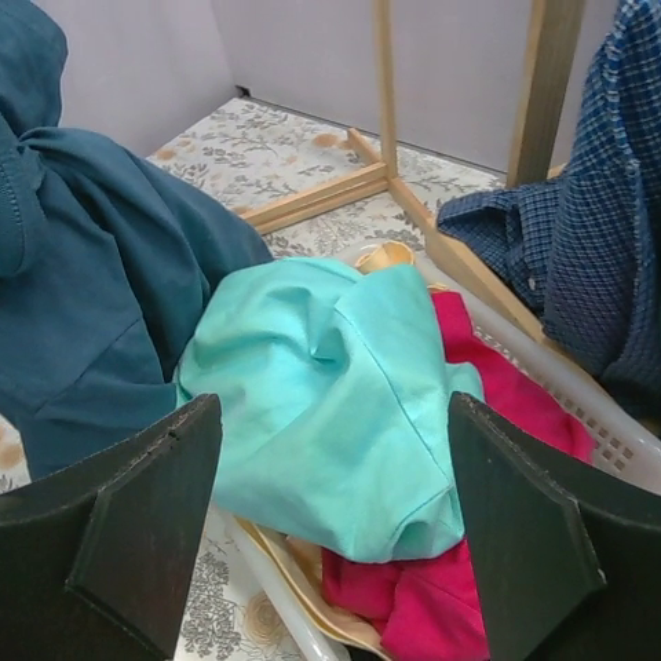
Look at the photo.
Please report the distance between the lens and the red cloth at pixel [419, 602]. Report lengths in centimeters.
Approximately 29.1 centimeters.
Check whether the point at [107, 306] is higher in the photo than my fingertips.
Yes.
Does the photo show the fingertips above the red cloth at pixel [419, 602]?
Yes.
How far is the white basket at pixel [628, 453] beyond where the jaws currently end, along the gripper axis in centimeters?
Approximately 9.9 centimeters.
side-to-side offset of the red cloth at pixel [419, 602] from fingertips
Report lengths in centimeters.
4.5 centimeters right.
